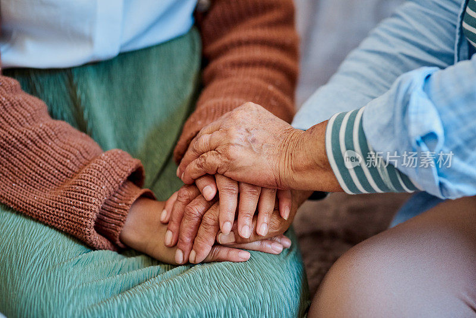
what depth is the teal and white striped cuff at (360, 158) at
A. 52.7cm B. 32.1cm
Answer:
A.
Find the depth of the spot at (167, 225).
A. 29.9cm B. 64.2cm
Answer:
B.
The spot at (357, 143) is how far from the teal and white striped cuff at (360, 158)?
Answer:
1.4cm
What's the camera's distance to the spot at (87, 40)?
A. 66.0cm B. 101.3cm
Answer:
A.
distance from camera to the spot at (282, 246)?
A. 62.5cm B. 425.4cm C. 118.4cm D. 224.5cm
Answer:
A.
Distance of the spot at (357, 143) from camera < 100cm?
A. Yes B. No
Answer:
A.
